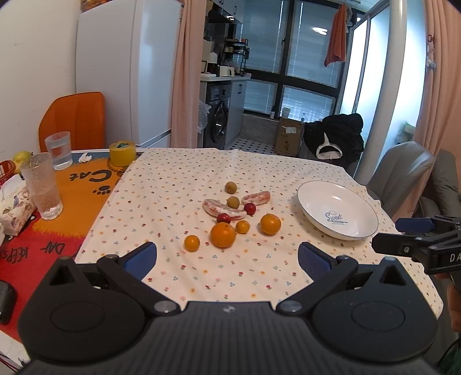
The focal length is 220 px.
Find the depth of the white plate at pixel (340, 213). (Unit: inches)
roughly 18 inches
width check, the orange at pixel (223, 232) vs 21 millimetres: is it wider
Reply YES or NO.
YES
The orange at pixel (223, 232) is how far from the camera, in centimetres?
roughly 34 centimetres
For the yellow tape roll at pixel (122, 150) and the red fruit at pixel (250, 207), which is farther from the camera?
the yellow tape roll
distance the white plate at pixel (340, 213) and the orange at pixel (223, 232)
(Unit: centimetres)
roughly 30 centimetres
